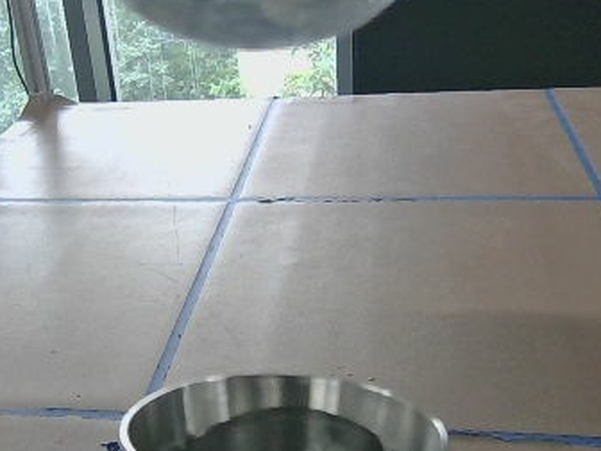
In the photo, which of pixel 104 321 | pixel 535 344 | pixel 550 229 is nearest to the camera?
pixel 535 344

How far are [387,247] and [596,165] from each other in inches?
12.35

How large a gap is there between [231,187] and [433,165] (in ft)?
0.802

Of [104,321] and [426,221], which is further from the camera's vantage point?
[426,221]

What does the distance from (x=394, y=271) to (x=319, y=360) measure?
0.539 feet

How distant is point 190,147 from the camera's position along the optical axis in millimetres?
1140

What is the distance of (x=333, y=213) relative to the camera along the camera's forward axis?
92.0cm

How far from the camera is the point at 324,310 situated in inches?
28.92

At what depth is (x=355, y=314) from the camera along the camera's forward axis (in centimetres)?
72.7

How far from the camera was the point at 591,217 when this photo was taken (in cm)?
88.0

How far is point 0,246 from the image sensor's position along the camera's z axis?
34.62 inches

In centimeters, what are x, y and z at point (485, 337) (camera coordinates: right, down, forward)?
(14.9, 9.1, 68.8)

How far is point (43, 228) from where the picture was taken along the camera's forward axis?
0.920 meters

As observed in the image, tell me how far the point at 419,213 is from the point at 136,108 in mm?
590

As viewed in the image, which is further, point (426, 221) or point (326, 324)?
point (426, 221)

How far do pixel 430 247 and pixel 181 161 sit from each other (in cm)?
39.5

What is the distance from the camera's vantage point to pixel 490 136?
111.0 cm

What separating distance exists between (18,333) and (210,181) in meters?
0.367

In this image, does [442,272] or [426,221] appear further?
[426,221]

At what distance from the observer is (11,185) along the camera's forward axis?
41.17 inches

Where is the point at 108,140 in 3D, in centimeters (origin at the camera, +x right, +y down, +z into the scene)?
(-27.7, -12.3, 119.1)

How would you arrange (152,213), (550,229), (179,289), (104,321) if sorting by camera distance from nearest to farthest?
(104,321) → (179,289) → (550,229) → (152,213)

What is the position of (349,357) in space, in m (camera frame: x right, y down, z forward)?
(0.039, 0.105, 0.666)
